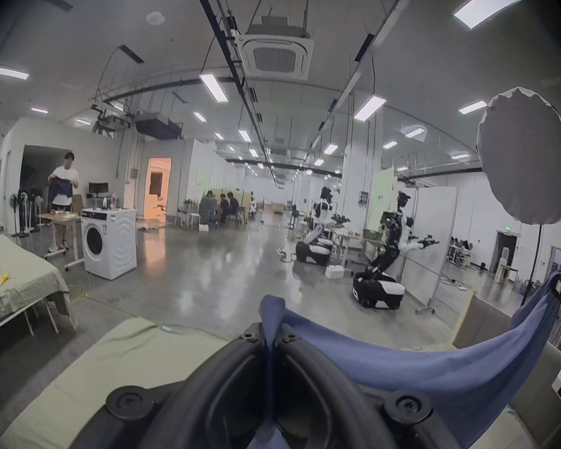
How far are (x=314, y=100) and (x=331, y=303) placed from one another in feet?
21.813

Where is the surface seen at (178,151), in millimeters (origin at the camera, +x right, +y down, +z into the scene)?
(-3669, -2742, 6250)

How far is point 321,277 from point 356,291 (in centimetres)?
90.2

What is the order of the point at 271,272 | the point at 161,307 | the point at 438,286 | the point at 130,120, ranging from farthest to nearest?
the point at 130,120 → the point at 271,272 → the point at 438,286 → the point at 161,307

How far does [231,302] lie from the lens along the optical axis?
2.016m

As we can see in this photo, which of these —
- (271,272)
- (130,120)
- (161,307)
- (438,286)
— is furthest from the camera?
(130,120)

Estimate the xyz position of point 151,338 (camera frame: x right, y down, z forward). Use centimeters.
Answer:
(-59.2, 51.8, 66.2)

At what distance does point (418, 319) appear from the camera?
1.972 metres

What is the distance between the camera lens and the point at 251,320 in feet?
5.689

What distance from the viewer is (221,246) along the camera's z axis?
4.338m

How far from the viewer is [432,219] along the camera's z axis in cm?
243.2

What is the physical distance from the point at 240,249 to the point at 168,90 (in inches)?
246.57

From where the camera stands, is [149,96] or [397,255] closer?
[397,255]

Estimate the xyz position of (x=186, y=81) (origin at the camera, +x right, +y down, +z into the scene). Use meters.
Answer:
(-2.105, -3.409, 3.438)

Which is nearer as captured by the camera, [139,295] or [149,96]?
[139,295]

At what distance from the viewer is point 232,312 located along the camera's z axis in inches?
71.87

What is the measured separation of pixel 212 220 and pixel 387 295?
18.749ft

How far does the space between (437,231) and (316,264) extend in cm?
238.8

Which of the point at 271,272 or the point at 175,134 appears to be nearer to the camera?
the point at 271,272

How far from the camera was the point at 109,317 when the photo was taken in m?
1.158

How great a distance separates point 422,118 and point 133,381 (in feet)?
29.234

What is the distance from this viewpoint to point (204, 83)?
126.21 inches

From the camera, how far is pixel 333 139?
6.865m
